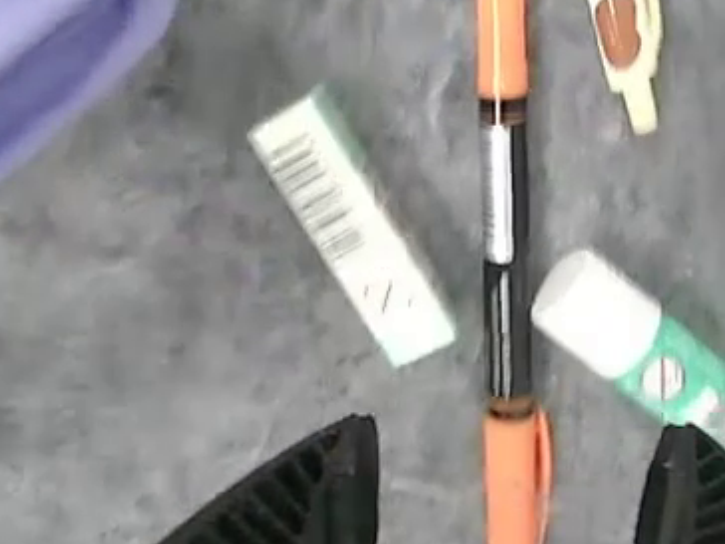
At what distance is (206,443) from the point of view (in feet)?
0.767

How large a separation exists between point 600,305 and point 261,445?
0.309ft

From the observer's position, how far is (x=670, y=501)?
11.5 centimetres

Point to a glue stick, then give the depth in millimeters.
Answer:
(682, 379), 200 millimeters

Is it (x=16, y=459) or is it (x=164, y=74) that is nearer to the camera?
(x=164, y=74)

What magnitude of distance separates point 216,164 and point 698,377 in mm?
122

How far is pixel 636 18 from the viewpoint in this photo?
0.622 ft

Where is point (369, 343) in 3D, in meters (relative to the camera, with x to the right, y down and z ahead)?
(0.002, 0.018, 0.222)

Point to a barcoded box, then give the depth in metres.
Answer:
(351, 230), 0.198 metres

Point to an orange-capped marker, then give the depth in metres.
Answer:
(494, 220), 0.207 metres

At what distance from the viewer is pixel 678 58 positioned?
0.196 meters

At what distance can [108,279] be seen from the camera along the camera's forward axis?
0.730ft

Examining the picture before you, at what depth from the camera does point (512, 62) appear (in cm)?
19.3

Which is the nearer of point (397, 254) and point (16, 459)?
point (397, 254)

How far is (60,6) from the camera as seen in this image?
0.143 metres

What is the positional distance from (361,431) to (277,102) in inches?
4.06

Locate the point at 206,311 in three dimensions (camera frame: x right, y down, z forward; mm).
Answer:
(-38, 10, 223)

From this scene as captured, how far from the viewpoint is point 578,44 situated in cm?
19.7

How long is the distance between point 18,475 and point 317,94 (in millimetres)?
128
